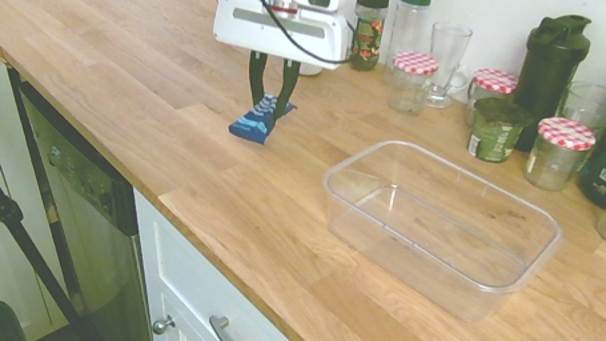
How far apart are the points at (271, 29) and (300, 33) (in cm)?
4.4
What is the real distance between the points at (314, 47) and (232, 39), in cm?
12.7
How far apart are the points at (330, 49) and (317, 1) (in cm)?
6.7
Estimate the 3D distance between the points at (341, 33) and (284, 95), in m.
0.129
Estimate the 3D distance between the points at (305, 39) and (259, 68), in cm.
8.9
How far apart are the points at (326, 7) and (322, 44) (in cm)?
5.3
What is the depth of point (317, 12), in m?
0.701
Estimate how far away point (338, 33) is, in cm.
70.8
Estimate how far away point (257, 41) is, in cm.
75.3
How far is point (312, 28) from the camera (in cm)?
72.4
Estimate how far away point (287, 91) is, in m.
0.776
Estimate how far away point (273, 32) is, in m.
0.740
